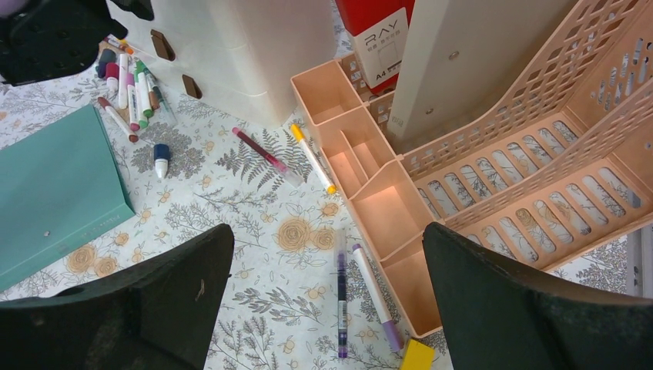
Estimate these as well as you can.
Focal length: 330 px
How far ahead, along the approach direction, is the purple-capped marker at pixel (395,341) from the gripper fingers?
Approx. 0.8 in
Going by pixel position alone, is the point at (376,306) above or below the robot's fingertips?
Below
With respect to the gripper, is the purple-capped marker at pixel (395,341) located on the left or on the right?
Right
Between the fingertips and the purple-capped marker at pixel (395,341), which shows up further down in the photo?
The purple-capped marker at pixel (395,341)
